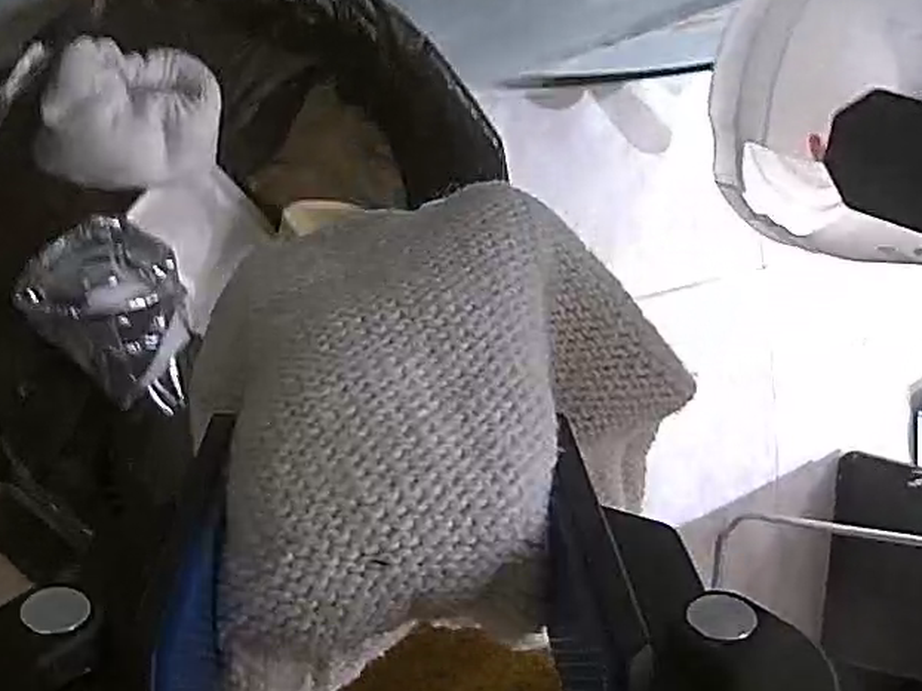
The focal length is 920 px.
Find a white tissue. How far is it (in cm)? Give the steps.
Location: (120, 117)
Edges: (120, 189), (139, 55)
Size in pixels = √((139 − 120)² + (189 − 55)²) = 135 px
Actual size ≈ 5.9 cm
Depth = focal length × actual size ÷ size in pixels = 920 × 5.9 ÷ 135 = 40.2 cm
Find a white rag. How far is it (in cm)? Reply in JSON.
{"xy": [392, 365], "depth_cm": 10.5}
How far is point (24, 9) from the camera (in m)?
0.313
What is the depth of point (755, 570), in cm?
122.4
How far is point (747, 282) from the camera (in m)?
1.231
